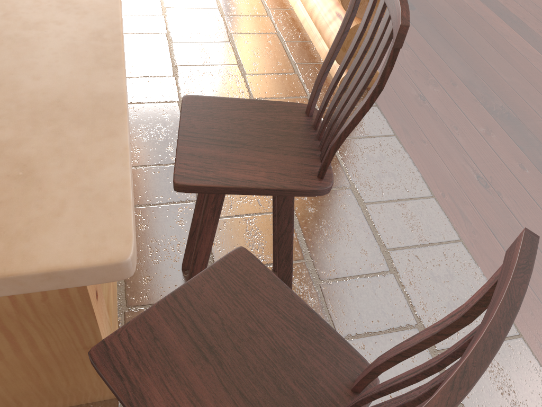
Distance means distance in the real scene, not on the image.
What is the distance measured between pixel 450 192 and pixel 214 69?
1681mm

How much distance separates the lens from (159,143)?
100 inches

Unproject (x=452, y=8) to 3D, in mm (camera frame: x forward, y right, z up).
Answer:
(4265, 1647, 1768)

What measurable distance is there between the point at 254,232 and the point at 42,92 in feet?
5.07

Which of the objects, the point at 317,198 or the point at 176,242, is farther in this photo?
the point at 317,198

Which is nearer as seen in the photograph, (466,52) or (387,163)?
(387,163)

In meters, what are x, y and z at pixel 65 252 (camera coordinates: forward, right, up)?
(0.53, -0.23, -0.06)

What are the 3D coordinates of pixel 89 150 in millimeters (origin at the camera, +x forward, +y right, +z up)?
(646, -249, 73)

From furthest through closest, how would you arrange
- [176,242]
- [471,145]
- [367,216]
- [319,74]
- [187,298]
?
[471,145]
[367,216]
[176,242]
[319,74]
[187,298]

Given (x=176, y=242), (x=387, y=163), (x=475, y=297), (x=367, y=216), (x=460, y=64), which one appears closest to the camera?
(x=475, y=297)

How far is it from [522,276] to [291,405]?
50cm

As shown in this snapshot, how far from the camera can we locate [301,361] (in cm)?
90

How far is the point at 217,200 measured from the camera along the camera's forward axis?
1.34 meters

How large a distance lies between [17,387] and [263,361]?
94cm

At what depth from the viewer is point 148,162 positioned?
244 cm

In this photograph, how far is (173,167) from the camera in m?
2.43

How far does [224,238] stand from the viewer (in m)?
2.16

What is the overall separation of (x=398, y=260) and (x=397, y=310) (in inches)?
10.7

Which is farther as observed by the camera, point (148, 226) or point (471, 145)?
point (471, 145)

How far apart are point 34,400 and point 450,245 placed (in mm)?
1874

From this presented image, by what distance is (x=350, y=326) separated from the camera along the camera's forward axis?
6.34 feet

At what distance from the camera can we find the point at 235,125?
1.36 m

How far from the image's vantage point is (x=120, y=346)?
2.88 feet
